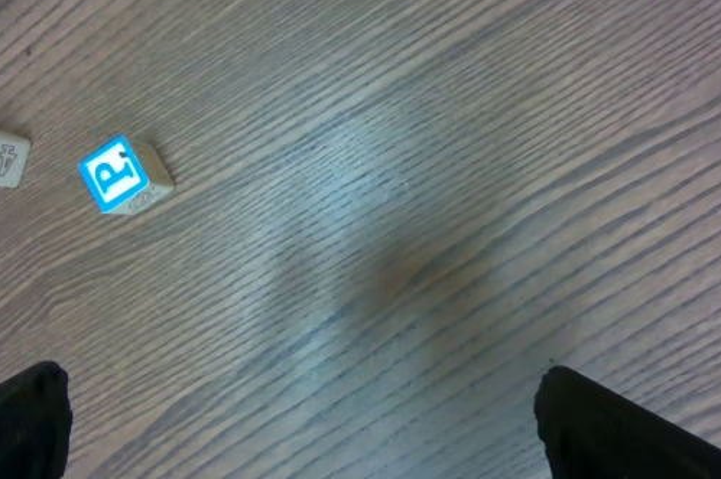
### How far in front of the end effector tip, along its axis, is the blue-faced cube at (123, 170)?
about 0.149 m

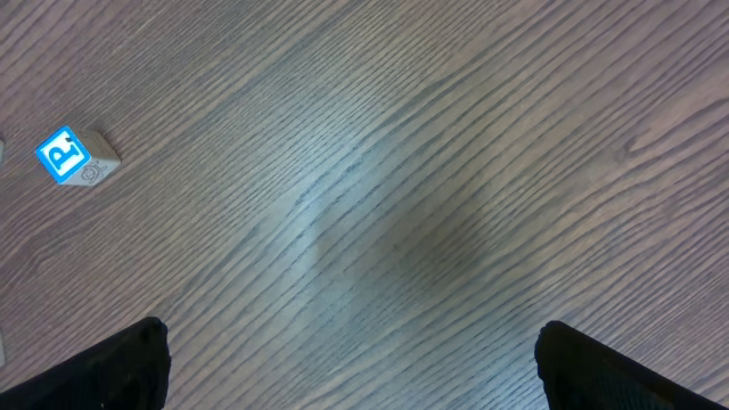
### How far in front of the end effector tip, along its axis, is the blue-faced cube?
about 0.167 m

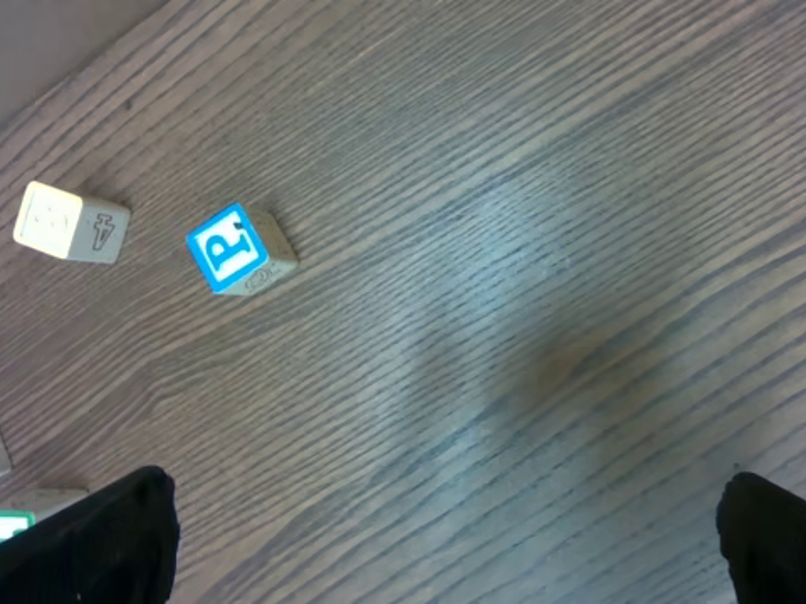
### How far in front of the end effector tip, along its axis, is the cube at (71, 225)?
about 0.163 m

